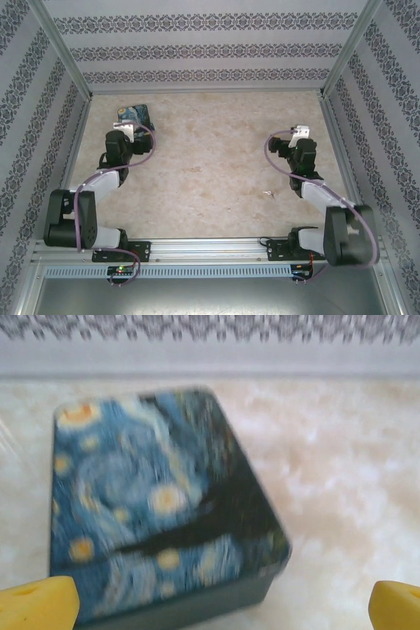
Q: how much distance between gripper fingers and the tin at (152, 507)
A: 9.7 centimetres
